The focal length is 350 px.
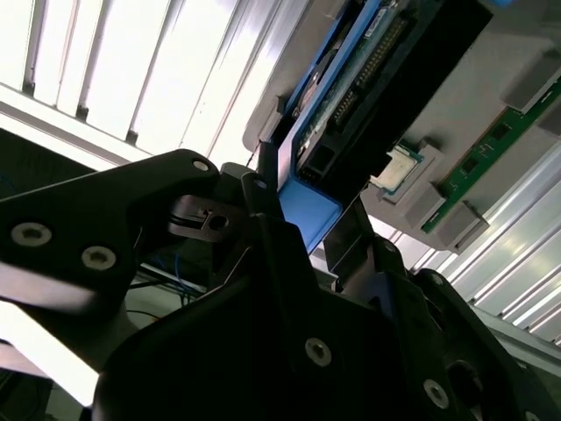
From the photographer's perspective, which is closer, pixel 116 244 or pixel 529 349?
pixel 116 244

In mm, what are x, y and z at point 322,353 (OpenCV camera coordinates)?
(8, 27, 65)

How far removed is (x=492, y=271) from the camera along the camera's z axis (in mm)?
328

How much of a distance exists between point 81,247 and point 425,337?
77 millimetres

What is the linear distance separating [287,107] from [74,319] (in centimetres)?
19.9

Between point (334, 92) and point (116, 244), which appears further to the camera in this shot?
point (334, 92)

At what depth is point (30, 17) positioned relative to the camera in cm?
23.1

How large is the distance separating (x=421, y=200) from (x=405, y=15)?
203mm

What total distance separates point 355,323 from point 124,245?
5.5cm

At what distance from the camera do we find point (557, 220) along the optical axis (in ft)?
0.975

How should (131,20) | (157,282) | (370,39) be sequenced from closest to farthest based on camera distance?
(370,39), (131,20), (157,282)

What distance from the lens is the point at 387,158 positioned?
0.111 metres

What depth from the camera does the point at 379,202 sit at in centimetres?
27.7

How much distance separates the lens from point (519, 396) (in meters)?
0.081

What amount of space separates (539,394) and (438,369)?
3.5 centimetres

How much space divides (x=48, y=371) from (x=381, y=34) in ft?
0.376

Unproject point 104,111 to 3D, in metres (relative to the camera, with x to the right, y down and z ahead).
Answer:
(-0.133, -0.074, 0.263)

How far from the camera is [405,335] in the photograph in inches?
3.09

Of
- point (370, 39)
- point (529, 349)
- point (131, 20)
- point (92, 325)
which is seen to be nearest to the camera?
point (92, 325)

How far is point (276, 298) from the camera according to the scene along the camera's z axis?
0.236 feet

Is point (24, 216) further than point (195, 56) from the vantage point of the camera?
No

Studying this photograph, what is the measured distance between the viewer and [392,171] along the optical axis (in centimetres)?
25.8

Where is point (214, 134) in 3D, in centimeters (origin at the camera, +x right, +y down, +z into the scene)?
(-5.1, -5.7, 26.9)
